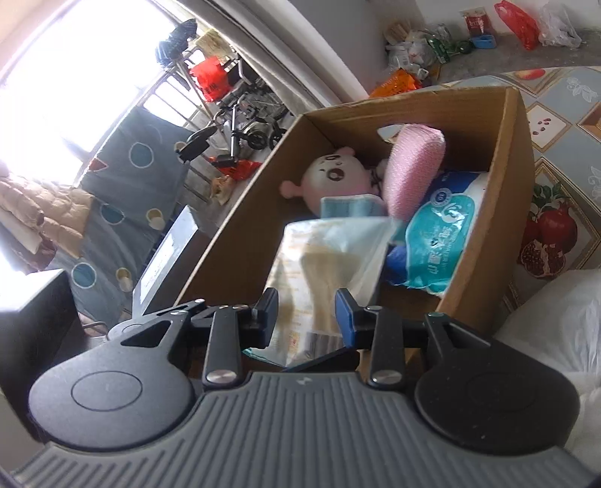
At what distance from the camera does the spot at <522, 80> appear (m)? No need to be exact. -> About 0.29 meters.
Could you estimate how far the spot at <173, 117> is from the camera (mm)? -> About 2266 millimeters.
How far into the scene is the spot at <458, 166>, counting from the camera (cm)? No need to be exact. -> About 27 centimeters.
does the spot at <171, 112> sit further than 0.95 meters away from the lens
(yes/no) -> Yes.
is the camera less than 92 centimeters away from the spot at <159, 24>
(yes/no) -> No.
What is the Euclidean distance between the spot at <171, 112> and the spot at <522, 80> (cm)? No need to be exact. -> About 264 centimeters.
